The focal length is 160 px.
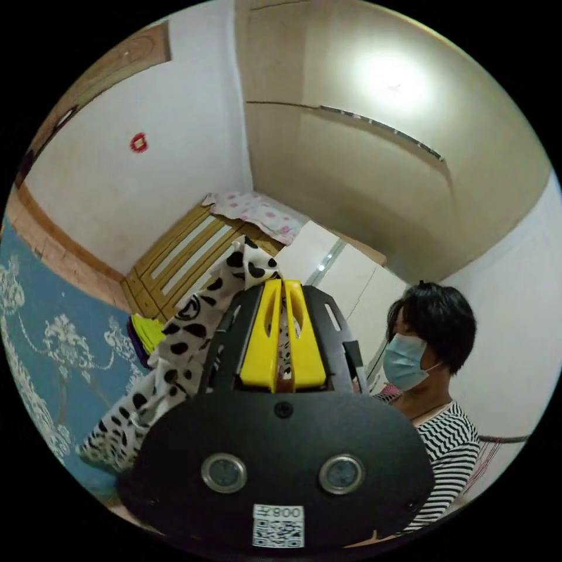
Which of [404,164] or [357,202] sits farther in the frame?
[357,202]

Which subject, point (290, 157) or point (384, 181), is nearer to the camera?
point (384, 181)

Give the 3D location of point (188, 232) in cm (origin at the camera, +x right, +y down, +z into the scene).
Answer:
(-156.9, -87.9, 236.9)

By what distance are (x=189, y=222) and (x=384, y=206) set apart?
306.7 centimetres

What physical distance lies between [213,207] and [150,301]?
182.9 centimetres

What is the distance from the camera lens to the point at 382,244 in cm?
242.4

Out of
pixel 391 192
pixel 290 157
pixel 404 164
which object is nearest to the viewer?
pixel 404 164

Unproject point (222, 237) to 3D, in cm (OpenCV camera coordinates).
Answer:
(-92.3, -73.3, 231.9)

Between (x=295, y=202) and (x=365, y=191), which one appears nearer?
(x=365, y=191)

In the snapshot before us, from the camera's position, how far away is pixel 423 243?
1838 mm

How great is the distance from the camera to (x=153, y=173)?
1.541 meters

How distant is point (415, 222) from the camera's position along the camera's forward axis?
1.716m

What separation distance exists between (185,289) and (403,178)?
124.87 inches

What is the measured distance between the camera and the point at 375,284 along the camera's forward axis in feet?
6.255

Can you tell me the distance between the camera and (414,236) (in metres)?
1.876

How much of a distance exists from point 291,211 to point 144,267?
115.05 inches

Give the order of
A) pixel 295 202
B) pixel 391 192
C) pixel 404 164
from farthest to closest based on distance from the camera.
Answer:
1. pixel 295 202
2. pixel 391 192
3. pixel 404 164

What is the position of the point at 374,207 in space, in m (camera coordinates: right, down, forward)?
(1.330, -1.148, 2.033)

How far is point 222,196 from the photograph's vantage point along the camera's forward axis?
2552 mm

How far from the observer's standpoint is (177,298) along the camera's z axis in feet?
6.519

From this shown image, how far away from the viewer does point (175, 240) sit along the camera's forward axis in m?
2.327

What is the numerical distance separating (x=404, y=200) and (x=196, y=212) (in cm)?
324.9

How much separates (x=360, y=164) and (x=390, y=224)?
3.167 ft
